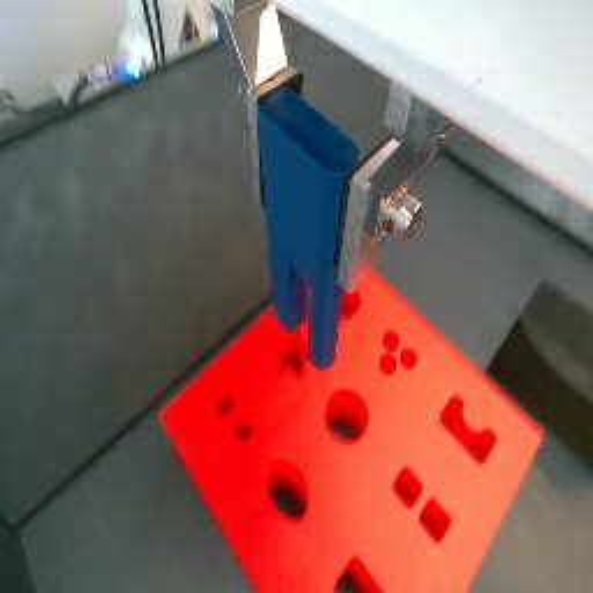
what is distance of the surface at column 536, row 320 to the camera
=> 40.6 cm
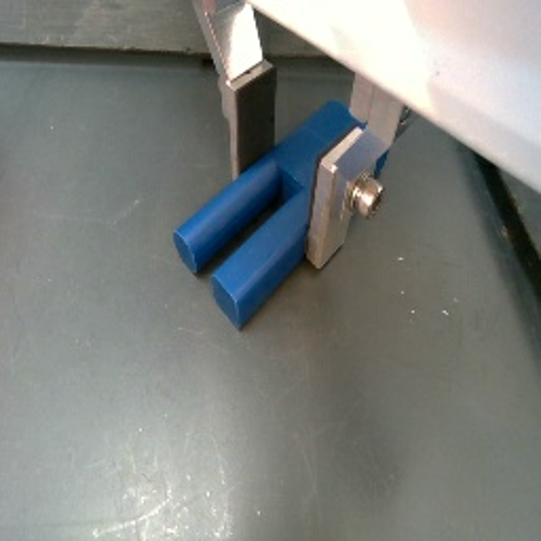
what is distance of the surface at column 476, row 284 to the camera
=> 14.0 cm
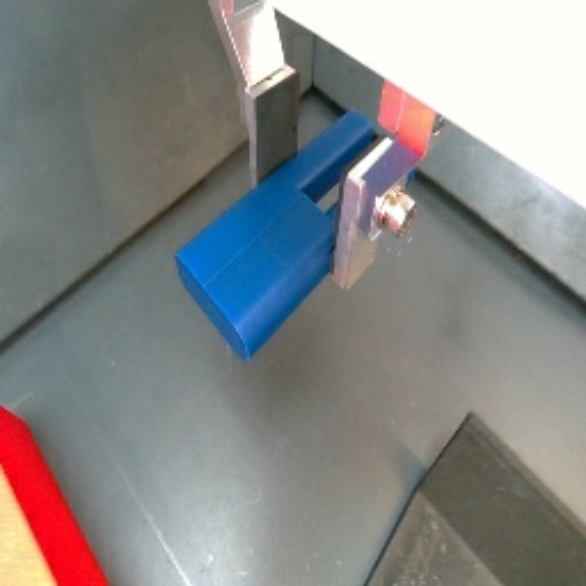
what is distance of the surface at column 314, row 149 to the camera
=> 16.3 cm
